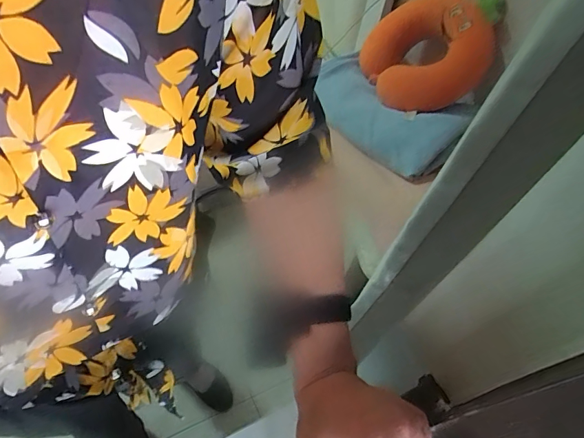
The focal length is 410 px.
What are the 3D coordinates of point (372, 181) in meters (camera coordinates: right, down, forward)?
(0.211, -0.097, 1.108)

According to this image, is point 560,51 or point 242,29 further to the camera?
point 560,51

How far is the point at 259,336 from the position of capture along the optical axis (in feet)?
4.11

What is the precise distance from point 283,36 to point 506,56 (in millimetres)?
828

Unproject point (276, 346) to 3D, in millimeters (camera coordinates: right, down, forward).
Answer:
(-48, 382, 1224)

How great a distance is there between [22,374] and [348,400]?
0.24 m

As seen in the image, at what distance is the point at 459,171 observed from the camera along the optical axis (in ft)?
1.74

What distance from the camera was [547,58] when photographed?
0.41m

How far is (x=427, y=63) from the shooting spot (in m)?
1.09

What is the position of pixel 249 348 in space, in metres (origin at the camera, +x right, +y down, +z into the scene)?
(-0.132, 0.403, 1.256)

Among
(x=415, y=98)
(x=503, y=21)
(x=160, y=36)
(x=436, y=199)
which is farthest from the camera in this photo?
(x=415, y=98)

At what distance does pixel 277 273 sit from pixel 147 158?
1.04 metres

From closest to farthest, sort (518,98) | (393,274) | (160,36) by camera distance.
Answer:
(160,36) < (518,98) < (393,274)

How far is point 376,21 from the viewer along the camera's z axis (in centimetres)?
125.8

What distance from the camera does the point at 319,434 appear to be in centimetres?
27.6

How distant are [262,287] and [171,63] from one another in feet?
3.62

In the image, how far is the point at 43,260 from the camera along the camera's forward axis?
244mm

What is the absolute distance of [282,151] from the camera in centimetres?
33.2

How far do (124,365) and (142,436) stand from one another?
2.936 feet

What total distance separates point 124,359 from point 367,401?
0.23 metres

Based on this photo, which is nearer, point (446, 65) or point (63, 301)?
point (63, 301)

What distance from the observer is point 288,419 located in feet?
2.31
